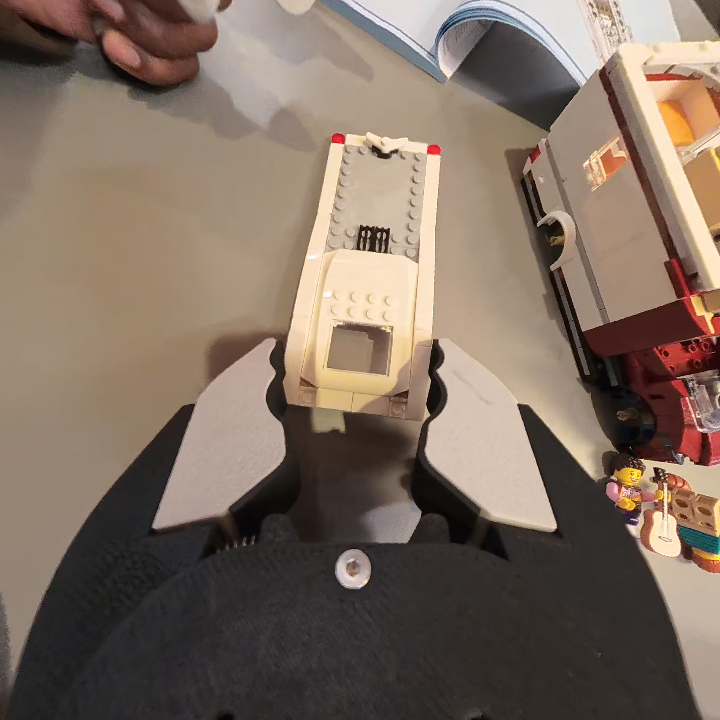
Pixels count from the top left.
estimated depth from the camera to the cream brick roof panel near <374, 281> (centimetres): 14.5
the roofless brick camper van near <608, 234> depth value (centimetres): 14.5
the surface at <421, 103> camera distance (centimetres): 19.6
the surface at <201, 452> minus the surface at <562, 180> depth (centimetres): -9.0
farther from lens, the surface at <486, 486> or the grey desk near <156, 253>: grey desk near <156, 253>
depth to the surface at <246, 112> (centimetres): 18.0
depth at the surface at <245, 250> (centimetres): 16.5
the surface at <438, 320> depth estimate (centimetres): 17.1
